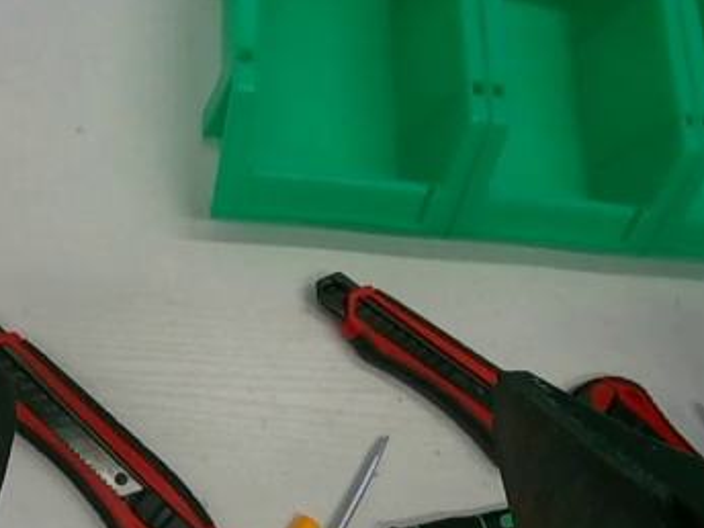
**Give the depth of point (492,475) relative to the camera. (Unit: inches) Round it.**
16 in

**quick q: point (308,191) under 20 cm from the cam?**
No

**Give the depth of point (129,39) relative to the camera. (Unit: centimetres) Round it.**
40 cm

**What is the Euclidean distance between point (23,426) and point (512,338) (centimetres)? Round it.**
25 cm

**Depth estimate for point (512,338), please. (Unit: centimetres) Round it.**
44 cm

